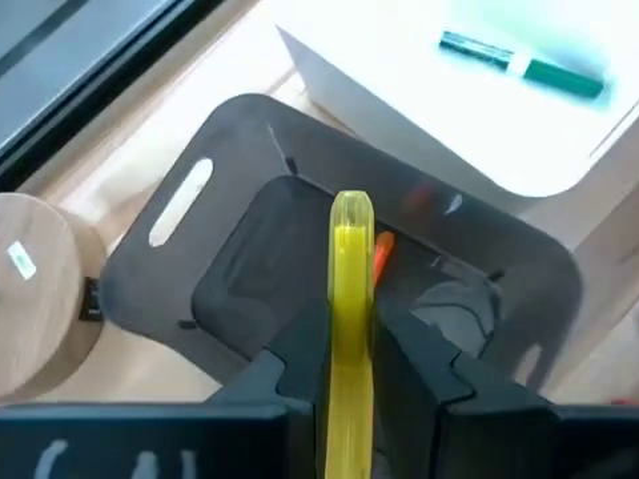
**Question:** What's the camera depth reading for pixel [438, 386]?
**Answer:** ~6 cm

**Question:** What's the camera depth reading for pixel [585, 81]?
**Answer:** ~27 cm

**Question:** What's the camera depth reading for pixel [352, 354]?
**Answer:** ~10 cm

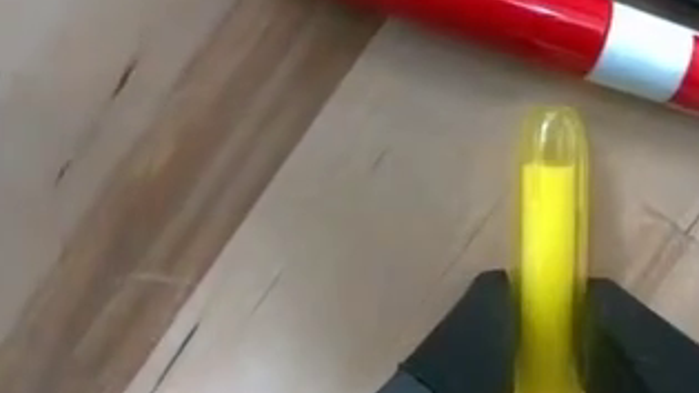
**Question:** What's the camera depth reading for pixel [371, 309]?
**Answer:** ~10 cm

**Question:** What's the camera depth reading for pixel [660, 274]?
**Answer:** ~9 cm

**Question:** What's the camera depth reading for pixel [385, 187]?
**Answer:** ~10 cm

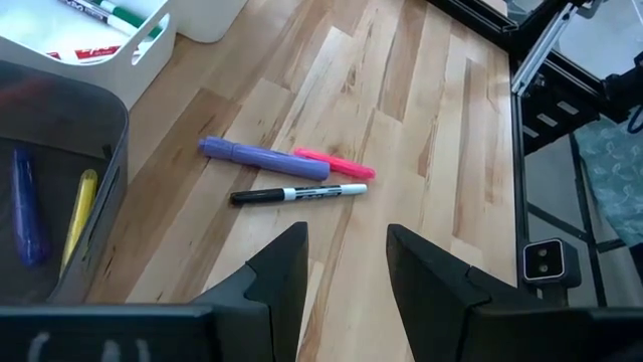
**Question:** What's the camera depth reading for pixel [529, 116]?
**Answer:** ~68 cm

**Question:** What's the camera depth reading for pixel [433, 161]?
**Answer:** ~40 cm

**Question:** What's the camera depth reading for pixel [69, 110]?
**Answer:** ~21 cm

